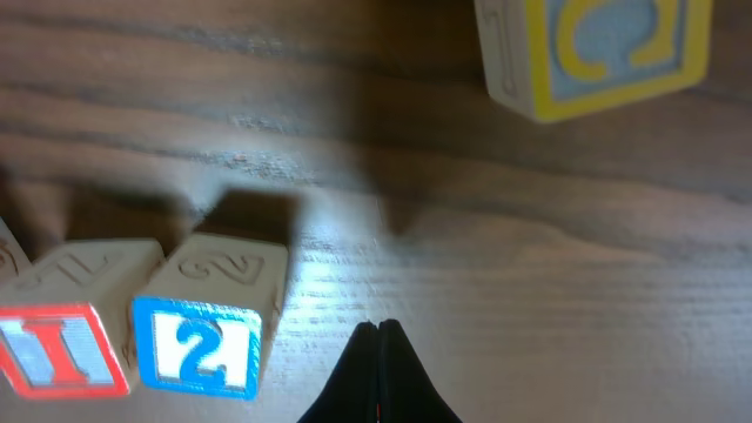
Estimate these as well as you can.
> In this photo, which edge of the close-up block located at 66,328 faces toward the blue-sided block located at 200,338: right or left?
right
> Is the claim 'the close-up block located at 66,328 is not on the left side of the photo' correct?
no
